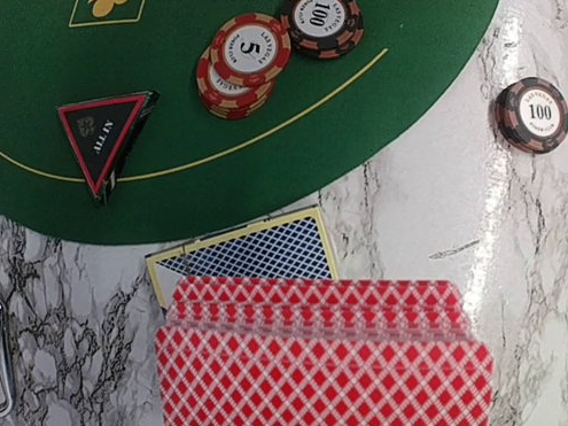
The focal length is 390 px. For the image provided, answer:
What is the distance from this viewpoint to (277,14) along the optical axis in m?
0.19

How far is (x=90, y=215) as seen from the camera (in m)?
0.21

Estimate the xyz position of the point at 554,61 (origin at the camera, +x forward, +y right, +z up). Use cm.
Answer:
(17.6, 15.6, 9.2)

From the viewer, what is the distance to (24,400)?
0.731 ft

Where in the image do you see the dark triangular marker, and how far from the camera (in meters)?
(104, 138), 0.196 meters

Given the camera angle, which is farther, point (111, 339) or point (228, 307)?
point (111, 339)

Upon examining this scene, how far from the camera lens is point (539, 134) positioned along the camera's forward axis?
16.7 centimetres

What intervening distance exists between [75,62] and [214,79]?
0.342ft

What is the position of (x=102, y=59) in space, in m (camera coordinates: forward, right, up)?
(0.207, -0.111, 0.094)

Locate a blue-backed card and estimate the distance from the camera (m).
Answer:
(247, 255), 0.179 m

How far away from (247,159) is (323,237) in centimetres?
5.7

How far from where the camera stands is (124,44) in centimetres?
20.5

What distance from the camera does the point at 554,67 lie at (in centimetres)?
17.7

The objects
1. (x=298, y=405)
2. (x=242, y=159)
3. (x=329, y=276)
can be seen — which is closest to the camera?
(x=298, y=405)

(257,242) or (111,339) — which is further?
(111,339)

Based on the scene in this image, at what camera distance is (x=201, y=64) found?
0.607 ft

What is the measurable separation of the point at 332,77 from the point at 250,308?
0.15 metres

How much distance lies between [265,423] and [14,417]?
29.5cm

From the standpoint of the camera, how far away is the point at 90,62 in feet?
0.68
